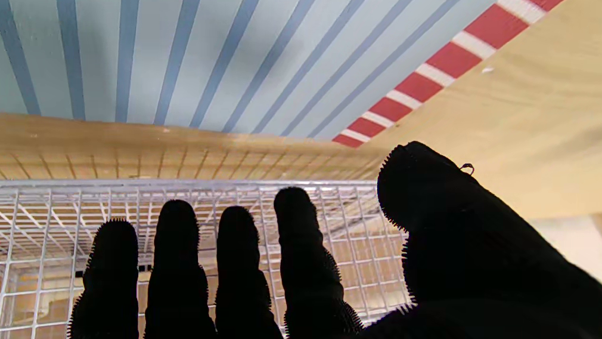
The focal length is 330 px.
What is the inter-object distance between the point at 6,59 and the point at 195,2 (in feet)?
0.237

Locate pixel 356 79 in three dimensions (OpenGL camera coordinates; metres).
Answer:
(0.026, 0.043, -0.157)

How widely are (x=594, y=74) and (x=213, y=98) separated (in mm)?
214

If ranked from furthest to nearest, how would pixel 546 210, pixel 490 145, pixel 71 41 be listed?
1. pixel 546 210
2. pixel 490 145
3. pixel 71 41

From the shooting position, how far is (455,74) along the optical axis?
0.549 feet

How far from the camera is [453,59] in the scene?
0.156 m

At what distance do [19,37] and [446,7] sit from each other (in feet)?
0.495

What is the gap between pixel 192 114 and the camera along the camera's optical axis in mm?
158

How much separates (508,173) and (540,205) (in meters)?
0.326

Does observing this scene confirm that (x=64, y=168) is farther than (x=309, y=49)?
Yes

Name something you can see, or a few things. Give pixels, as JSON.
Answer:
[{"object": "white wire drawer", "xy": [12, 225]}]

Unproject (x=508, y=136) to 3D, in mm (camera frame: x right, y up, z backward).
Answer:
(159, 26, -270)

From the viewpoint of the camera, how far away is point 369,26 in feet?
0.417

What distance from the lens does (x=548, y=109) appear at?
0.774ft

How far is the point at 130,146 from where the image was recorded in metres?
0.174

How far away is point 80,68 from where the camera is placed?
114mm

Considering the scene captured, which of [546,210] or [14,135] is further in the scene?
[546,210]

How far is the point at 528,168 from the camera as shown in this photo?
371mm
